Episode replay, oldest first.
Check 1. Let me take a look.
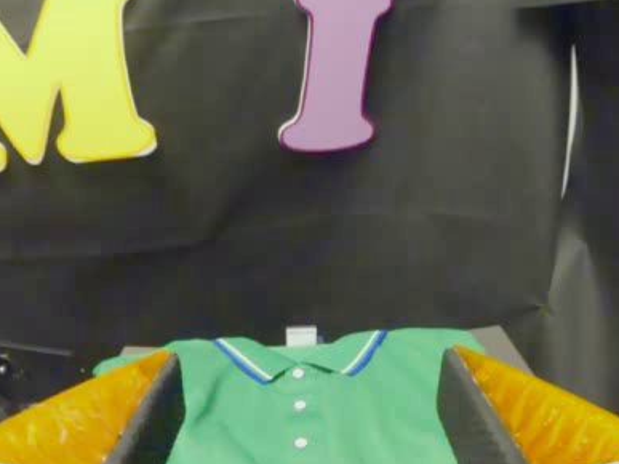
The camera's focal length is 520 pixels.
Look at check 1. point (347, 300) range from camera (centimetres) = 86.7
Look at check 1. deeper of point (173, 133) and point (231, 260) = point (231, 260)
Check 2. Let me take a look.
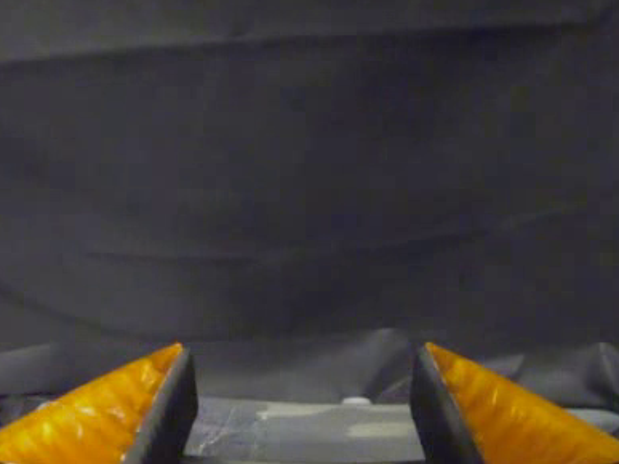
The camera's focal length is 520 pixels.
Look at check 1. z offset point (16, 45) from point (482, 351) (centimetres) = 19.2
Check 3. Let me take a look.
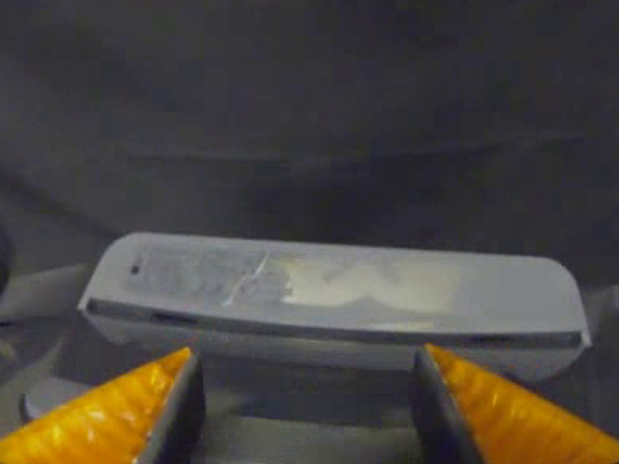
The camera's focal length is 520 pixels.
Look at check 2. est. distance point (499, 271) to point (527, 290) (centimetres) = 8.7
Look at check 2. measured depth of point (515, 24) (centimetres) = 36.1
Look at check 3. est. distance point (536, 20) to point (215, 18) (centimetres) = 33.9
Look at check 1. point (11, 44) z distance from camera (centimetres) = 60.3
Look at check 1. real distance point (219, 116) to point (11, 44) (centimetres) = 33.9
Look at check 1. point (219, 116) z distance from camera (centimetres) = 70.2
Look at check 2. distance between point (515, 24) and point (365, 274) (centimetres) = 39.4
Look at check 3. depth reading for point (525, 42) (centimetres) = 48.9
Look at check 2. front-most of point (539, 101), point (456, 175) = point (539, 101)
